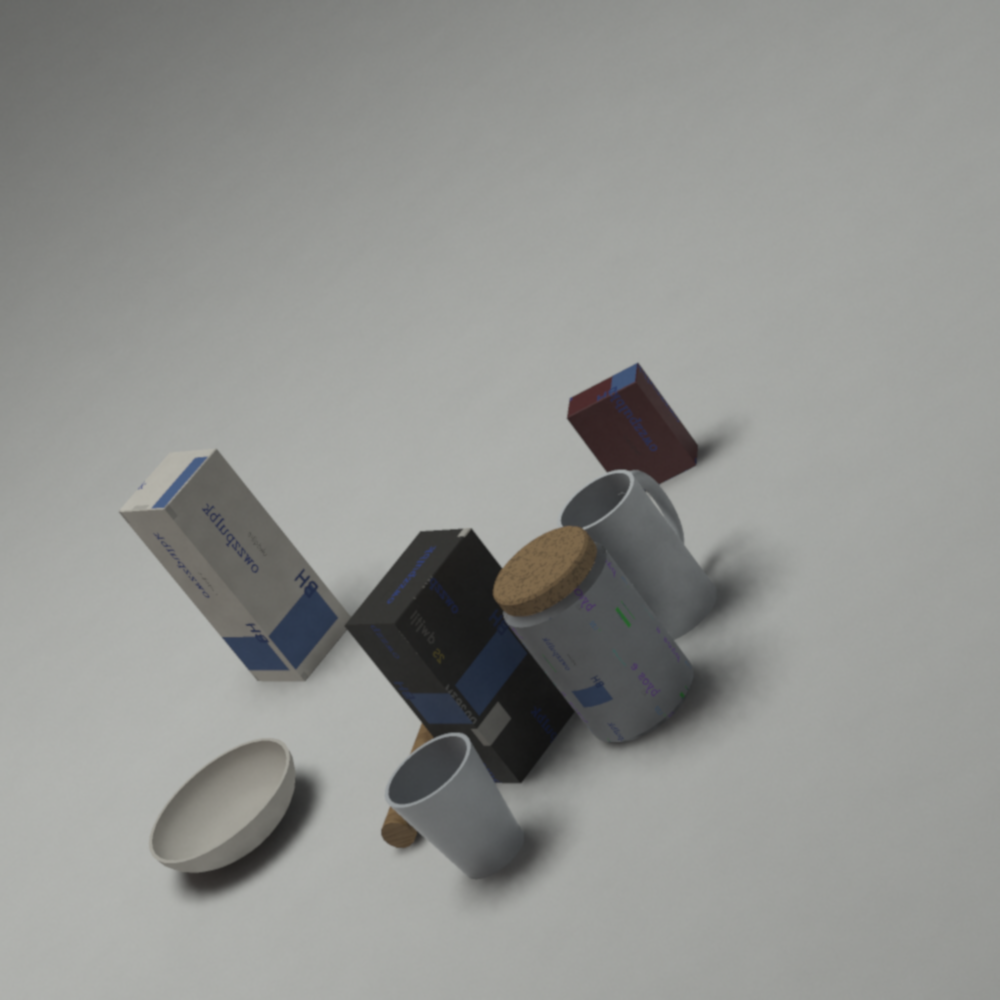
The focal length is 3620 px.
The depth of the point at (247,473) exceeds that of the cup at (456,805) by 0.84 m.
The distance between the camera and the jar at (593,634) comes out to 2.48 m.
Going straight from the jar at (593,634) to the box at (236,565) covers 0.48 m.
A string stretched from the point at (259,34) to the cup at (456,805) would measure 2.04 m.
From where the picture was taken, the box at (236,565) is about 2.87 m away.
